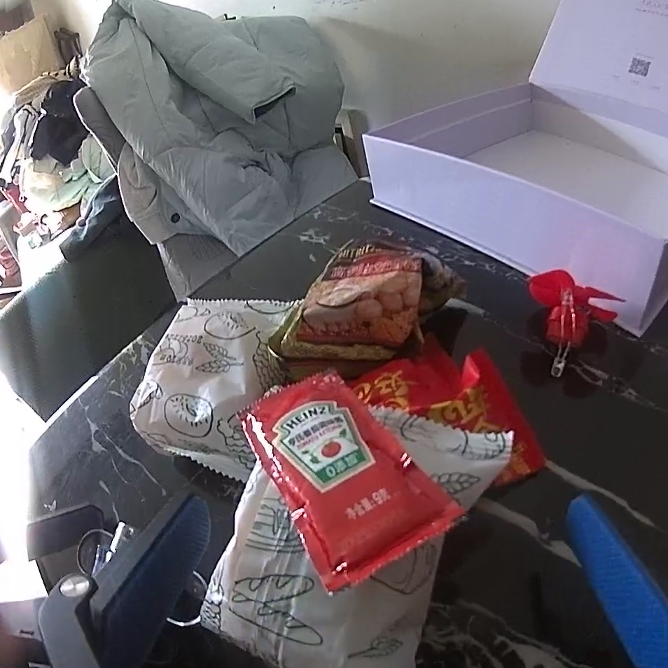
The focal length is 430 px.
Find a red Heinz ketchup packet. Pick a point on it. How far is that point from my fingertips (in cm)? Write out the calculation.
Where the fingertips would meet: at (391, 487), depth ~ 12.9 cm
Red Heinz ketchup packet: at (346, 478), depth ~ 11.0 cm
Ahead = object depth - fingertip depth = 11.0 - 12.9 = -1.9 cm
Right of the fingertips ~ -1.2 cm
Down from the fingertips ~ -0.8 cm
Distance = sqrt(ahead**2 + right**2 + down**2) = sqrt((-1.9)**2 + (-1.2)**2 + (-0.8)**2) = 2.4 cm
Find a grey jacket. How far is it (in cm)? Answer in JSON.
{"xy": [210, 107], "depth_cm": 63.0}
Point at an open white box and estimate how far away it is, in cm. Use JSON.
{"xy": [545, 192], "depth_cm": 19.4}
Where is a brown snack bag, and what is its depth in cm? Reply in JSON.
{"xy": [370, 304], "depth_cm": 17.6}
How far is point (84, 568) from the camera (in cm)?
15.8
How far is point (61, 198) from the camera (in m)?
1.42
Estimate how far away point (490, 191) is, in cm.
22.4
